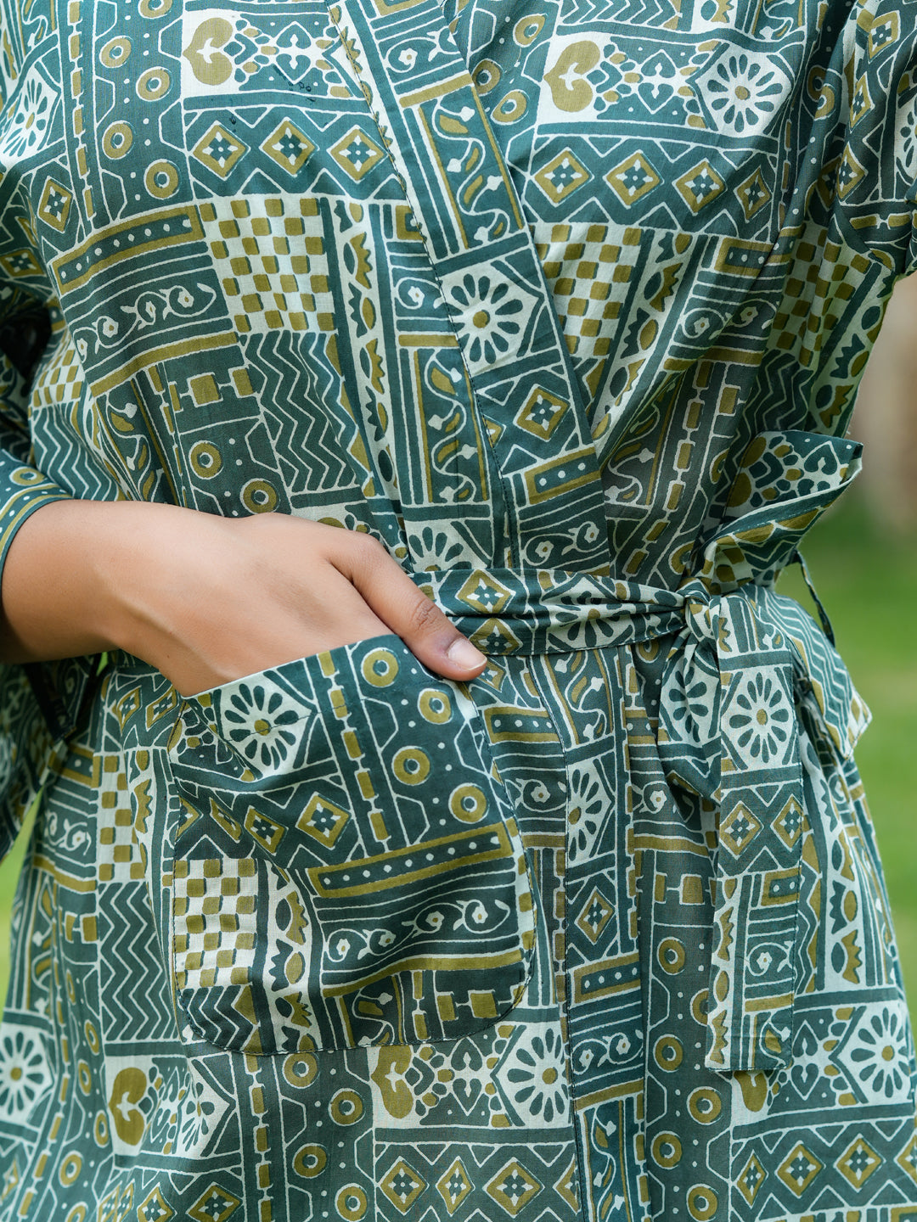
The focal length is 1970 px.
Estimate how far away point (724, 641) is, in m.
0.999
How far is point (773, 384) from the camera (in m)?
1.012
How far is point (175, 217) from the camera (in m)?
0.934
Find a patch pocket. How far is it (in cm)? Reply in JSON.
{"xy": [345, 860], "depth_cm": 92.7}
